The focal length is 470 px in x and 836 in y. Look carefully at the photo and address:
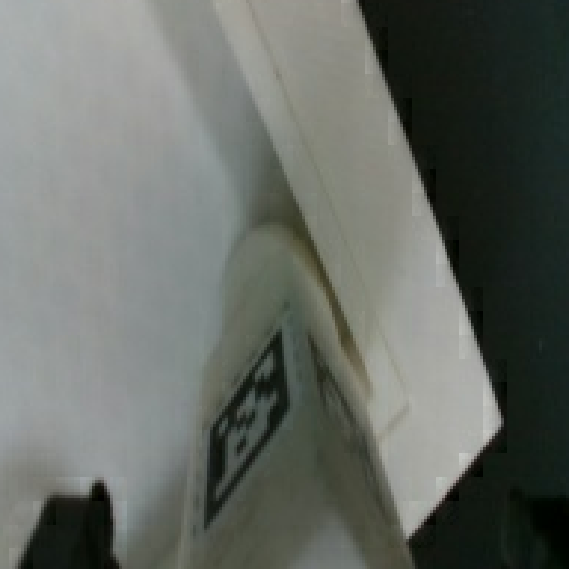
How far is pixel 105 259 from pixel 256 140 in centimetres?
5.0

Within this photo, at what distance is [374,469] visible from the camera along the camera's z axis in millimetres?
91

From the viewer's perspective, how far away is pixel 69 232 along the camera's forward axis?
138mm

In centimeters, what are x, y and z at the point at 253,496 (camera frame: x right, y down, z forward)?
(-0.5, 1.9, 7.4)

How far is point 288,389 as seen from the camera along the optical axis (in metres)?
0.082

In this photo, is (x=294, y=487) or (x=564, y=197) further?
(x=564, y=197)

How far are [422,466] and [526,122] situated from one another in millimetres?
69

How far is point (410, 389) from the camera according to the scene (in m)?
0.129

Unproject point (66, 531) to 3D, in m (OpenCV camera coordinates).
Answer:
(-0.035, 0.022, 0.075)

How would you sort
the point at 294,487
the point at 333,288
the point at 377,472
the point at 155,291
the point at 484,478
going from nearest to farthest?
the point at 294,487, the point at 377,472, the point at 333,288, the point at 155,291, the point at 484,478

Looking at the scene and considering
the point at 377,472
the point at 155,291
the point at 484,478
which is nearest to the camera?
the point at 377,472

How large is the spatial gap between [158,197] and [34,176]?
0.115 feet

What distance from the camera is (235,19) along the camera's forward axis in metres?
0.107

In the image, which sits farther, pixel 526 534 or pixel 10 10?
pixel 10 10

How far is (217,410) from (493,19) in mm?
105

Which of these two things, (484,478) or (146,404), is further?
(484,478)

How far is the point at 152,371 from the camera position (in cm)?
14.8

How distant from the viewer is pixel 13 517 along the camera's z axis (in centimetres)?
15.3

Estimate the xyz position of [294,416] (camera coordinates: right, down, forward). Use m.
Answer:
(0.002, 0.012, 0.076)

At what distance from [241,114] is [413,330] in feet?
0.195

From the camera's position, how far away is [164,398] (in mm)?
150

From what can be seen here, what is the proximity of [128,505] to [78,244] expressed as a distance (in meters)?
0.052

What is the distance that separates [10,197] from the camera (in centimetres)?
13.4
